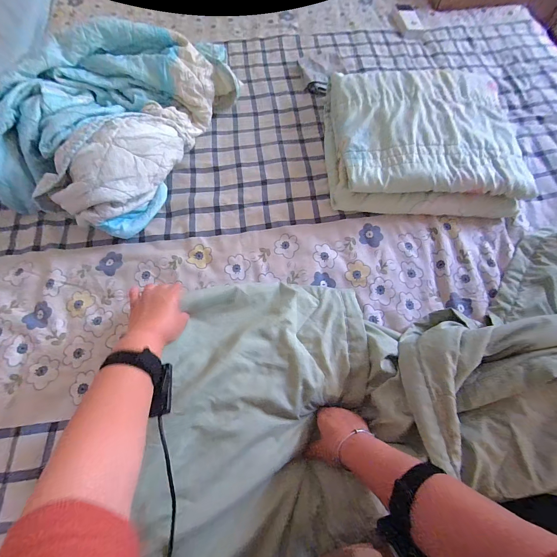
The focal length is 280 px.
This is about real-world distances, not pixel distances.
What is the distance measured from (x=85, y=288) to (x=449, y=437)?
71.7 cm

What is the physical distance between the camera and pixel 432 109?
0.656 m

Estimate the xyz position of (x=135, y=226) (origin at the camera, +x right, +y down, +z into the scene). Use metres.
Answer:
(-0.325, -0.119, 0.639)

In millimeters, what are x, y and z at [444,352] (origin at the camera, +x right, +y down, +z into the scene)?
(264, 117, 447)

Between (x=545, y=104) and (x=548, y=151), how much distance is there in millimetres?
181

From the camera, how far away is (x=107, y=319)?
572mm

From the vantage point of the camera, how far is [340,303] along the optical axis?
0.544 meters

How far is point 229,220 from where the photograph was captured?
2.167 feet

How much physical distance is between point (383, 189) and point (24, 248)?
806 mm

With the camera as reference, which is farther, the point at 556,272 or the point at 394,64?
the point at 394,64

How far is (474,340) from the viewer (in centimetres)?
46.6

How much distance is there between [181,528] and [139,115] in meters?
0.774

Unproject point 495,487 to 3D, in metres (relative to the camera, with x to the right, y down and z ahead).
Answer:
(0.330, 0.317, 0.429)

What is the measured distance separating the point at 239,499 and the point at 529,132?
1110 mm

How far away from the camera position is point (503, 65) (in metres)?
0.904

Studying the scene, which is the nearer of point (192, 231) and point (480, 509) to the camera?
point (480, 509)

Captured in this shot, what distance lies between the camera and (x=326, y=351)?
50.1 centimetres

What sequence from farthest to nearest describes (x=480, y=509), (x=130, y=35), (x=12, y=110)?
(x=130, y=35), (x=12, y=110), (x=480, y=509)

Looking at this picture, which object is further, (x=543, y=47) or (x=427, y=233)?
(x=543, y=47)

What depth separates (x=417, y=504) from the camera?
11.59 inches

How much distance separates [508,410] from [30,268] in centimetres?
94.8

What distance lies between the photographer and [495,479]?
0.431m

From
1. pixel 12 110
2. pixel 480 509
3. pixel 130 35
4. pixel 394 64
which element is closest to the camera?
pixel 480 509
